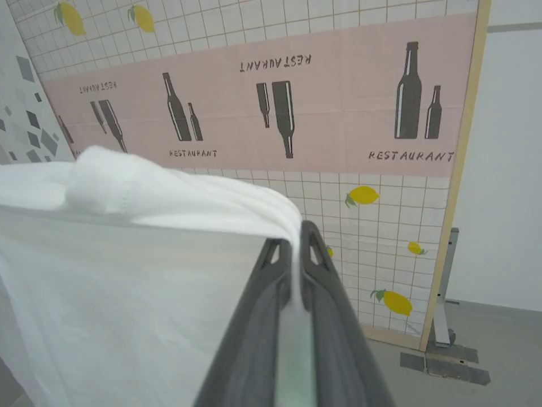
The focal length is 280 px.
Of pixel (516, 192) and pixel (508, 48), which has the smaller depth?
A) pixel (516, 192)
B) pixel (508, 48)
B) pixel (508, 48)
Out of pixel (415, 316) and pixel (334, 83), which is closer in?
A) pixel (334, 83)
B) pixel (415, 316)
A) pixel (334, 83)
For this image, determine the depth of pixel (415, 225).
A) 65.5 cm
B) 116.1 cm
A) 65.5 cm
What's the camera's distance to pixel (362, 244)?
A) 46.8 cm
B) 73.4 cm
B) 73.4 cm
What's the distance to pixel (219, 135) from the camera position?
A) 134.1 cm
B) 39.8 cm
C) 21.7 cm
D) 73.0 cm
D) 73.0 cm
